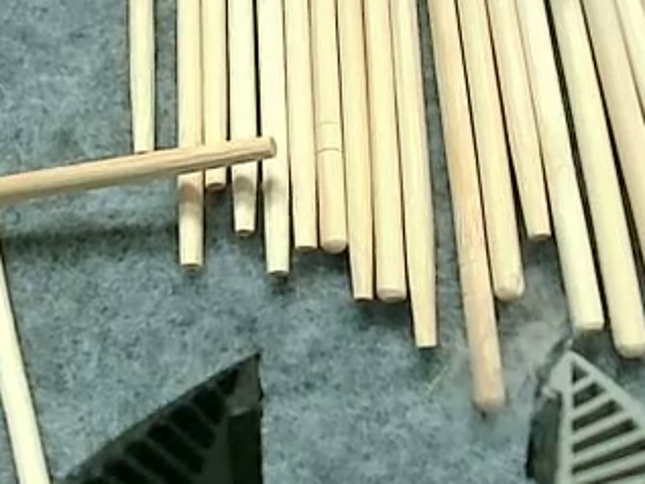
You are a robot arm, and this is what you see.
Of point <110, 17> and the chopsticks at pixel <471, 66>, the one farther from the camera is point <110, 17>.
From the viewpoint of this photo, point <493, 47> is 18.8 centimetres away.
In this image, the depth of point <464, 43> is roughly 18.9 centimetres.
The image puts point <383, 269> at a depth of 17.7 centimetres.
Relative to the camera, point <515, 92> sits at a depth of 18.2 centimetres.
